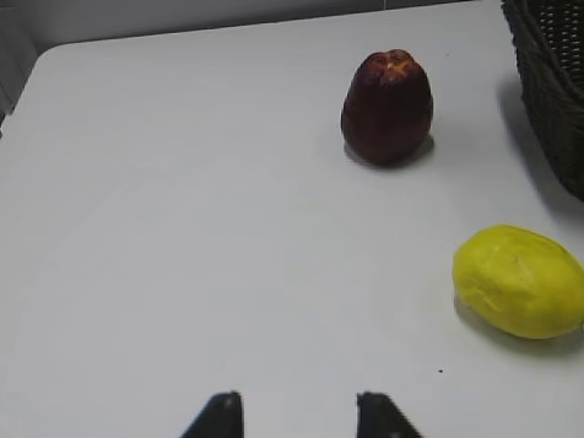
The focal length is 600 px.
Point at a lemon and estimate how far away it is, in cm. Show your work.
Location: (524, 280)
Edge pixels: (500, 330), (547, 237)
Size in the image = √((547 - 500)² + (330 - 237)²) = 104 px
Real size ≈ 5.9 cm
Depth = focal length × real size / size in the image = 600 × 5.9 / 104 = 34.0 cm
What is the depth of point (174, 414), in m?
0.353
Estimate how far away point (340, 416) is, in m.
0.344
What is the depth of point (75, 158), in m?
0.510
